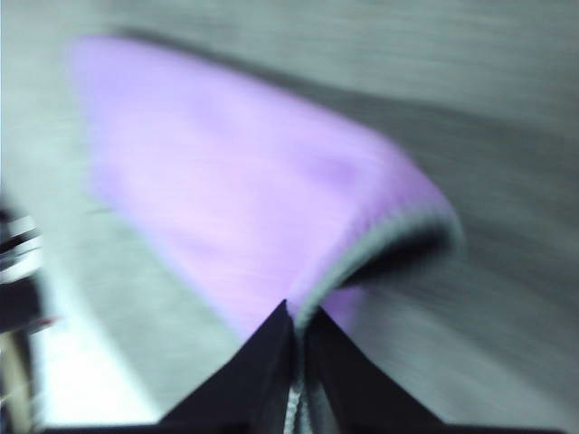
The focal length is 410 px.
which one closer to camera, point [246, 43] or point [80, 312]? Reply in plain English.
Answer: The closer one is point [246, 43].
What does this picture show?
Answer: It is a blurry close view of a soft purple item with a greyish edge by a dark gripper, over a grey surface.
camera to point [371, 72] distance pls
(in millimetres) Reply in plain English.
Answer: It's roughly 129 millimetres from the lens.
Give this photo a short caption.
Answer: Purple cloth at a dark gripper
What's the depth to the point at [71, 362] (millimetres)? Reply in plain English.
Answer: Estimated at 437 millimetres.
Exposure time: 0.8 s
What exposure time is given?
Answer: 0.8 s
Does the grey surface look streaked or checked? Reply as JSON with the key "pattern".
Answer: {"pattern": "streaked"}
Nearer to camera: point [541, 196], or the point at [235, 208]? Reply in plain English.
Answer: Point [541, 196] is nearer the lens.
